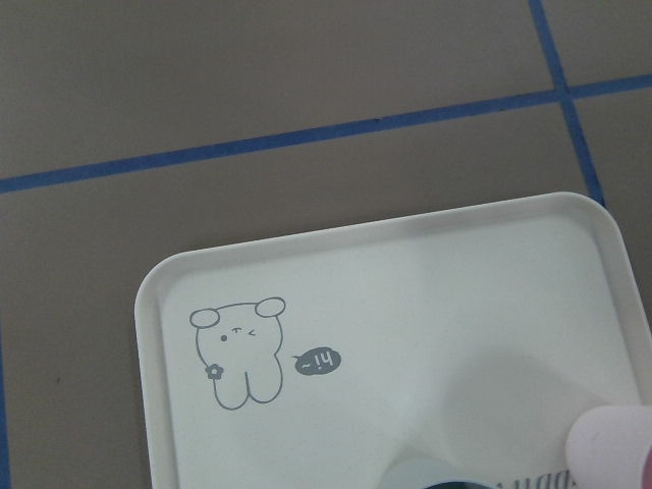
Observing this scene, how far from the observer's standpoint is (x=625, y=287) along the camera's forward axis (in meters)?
0.30

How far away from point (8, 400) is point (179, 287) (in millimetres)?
123

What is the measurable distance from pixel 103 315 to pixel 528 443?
0.898ft

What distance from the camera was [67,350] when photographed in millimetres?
294

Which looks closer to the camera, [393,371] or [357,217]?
[393,371]

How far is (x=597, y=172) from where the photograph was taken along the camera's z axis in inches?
12.74

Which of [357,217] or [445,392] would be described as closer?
[445,392]

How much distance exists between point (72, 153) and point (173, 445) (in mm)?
202

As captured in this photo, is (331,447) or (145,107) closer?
(331,447)

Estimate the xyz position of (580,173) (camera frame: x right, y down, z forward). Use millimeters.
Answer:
(173, -50, 323)

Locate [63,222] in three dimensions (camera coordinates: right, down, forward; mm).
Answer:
(-172, -16, 310)

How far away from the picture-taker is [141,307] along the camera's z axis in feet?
0.95

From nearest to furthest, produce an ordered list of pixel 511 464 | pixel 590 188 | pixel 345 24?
pixel 511 464, pixel 590 188, pixel 345 24

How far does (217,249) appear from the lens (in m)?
0.30

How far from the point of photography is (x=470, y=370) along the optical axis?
11.59 inches

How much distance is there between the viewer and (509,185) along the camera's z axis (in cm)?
32.1

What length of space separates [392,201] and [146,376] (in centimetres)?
18.9

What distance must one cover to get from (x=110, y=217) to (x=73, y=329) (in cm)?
7.4

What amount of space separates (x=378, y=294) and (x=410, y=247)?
0.04m

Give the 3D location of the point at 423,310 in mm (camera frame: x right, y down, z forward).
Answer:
(62, 40, 301)

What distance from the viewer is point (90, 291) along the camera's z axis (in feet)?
0.99

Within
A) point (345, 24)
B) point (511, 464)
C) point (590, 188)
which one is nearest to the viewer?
point (511, 464)

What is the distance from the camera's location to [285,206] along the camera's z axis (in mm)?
315
